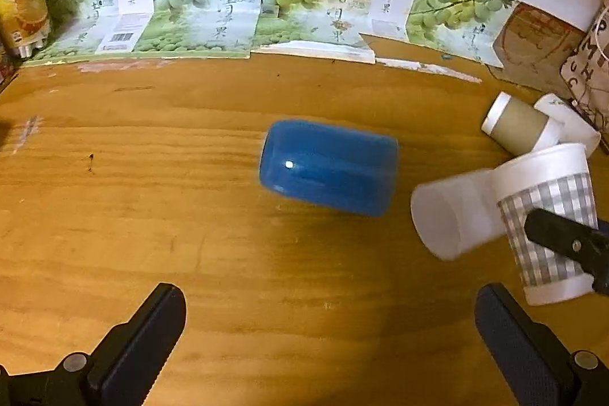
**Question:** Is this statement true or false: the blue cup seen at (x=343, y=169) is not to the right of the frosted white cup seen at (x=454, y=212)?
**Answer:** true

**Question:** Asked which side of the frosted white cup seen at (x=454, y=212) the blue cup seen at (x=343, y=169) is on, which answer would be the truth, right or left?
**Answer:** left

